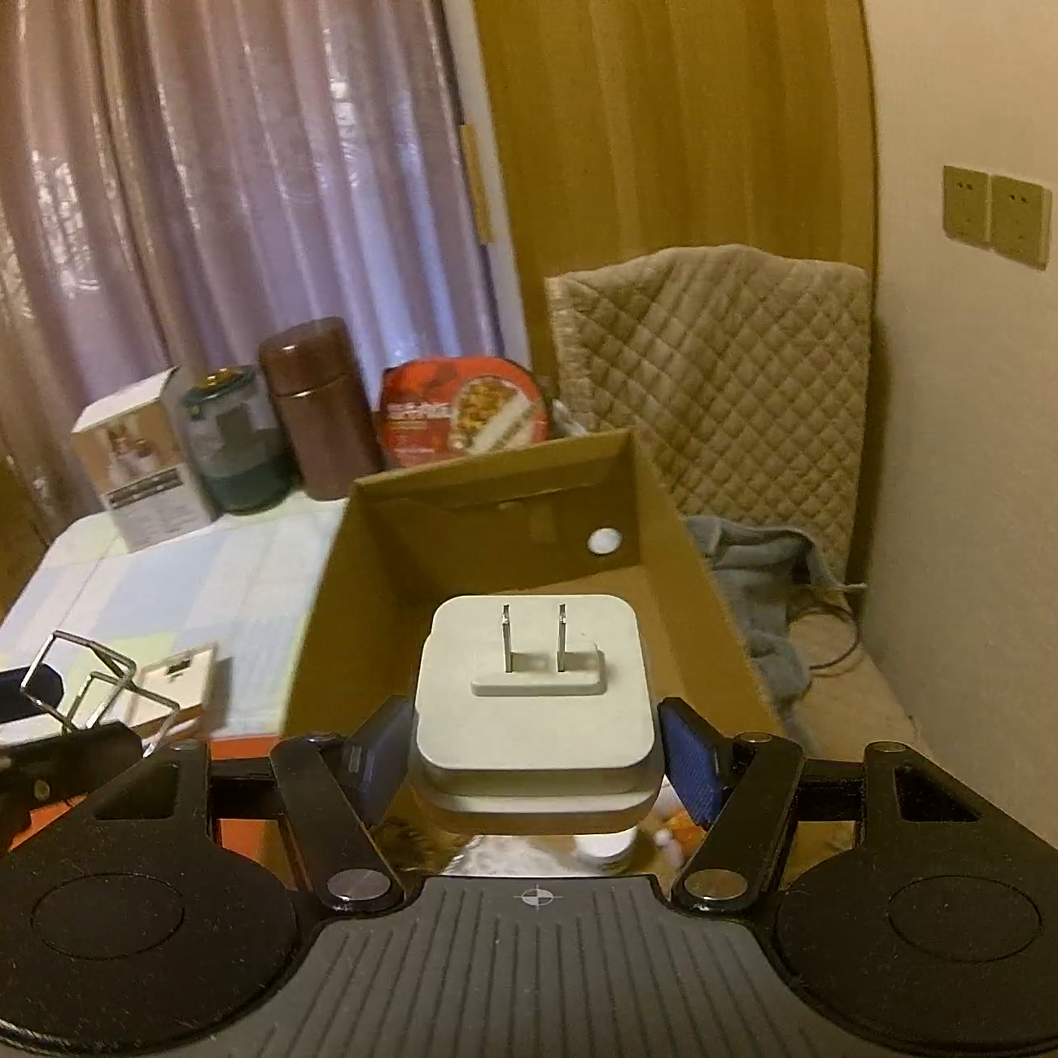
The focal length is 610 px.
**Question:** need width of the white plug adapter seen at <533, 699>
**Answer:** 5.1 cm

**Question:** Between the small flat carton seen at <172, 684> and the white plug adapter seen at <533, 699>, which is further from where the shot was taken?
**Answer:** The small flat carton

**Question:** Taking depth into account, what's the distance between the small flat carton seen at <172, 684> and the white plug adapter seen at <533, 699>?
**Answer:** 45.7 cm

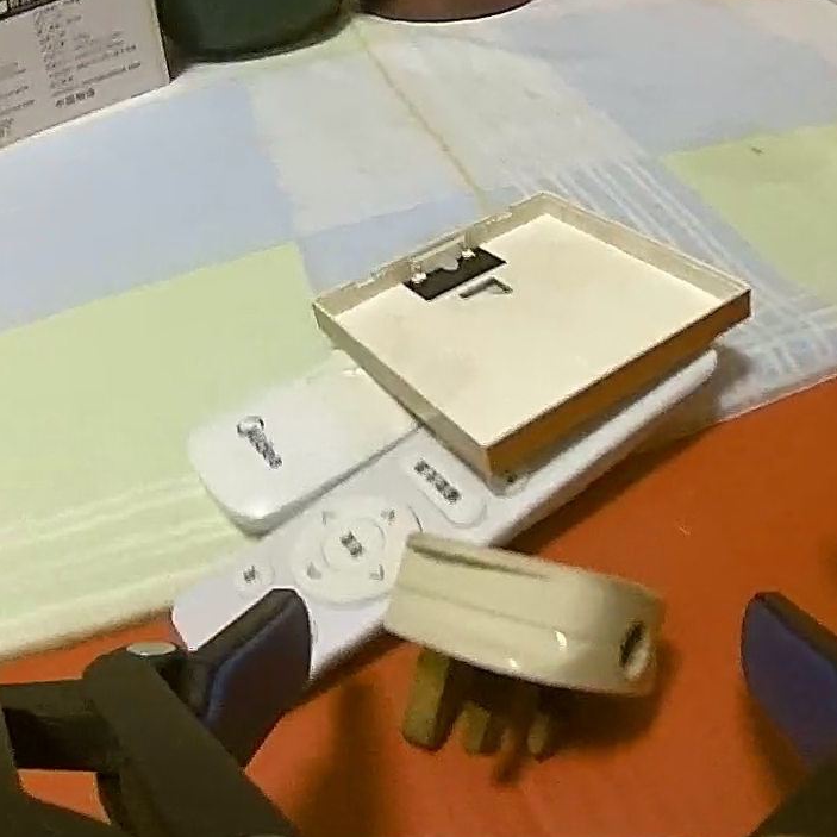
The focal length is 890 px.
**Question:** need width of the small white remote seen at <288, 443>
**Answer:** 5.1 cm

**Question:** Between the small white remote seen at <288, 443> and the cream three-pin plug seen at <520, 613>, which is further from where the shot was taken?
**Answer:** The small white remote

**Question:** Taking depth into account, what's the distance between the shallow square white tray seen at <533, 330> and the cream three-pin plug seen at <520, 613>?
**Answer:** 10.1 cm

